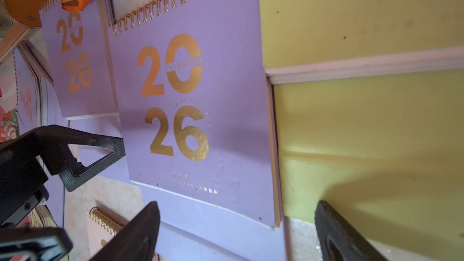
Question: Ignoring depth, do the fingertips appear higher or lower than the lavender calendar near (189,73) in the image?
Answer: lower

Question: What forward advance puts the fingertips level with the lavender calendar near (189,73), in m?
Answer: roughly 0.056 metres

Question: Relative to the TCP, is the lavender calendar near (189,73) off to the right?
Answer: no

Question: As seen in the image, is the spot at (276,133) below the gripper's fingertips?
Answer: no

